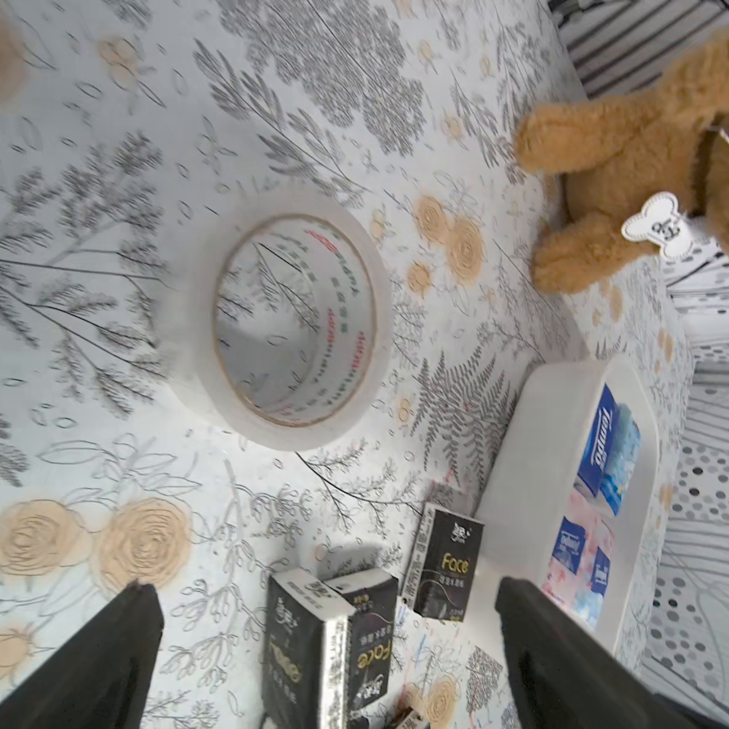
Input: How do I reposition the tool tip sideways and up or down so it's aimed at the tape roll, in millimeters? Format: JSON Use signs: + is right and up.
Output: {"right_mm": -21, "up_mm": 6}
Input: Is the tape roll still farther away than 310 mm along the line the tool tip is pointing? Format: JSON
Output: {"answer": false}
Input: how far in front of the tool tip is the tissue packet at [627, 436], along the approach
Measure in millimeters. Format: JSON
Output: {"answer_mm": 208}
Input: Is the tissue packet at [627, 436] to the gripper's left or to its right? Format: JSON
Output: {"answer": "right"}
